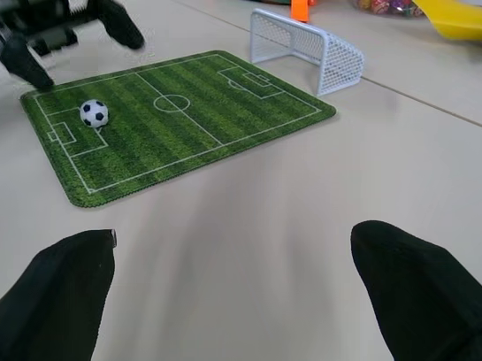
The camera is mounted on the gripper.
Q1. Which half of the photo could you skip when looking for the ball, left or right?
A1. right

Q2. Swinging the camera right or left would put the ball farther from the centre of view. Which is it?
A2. right

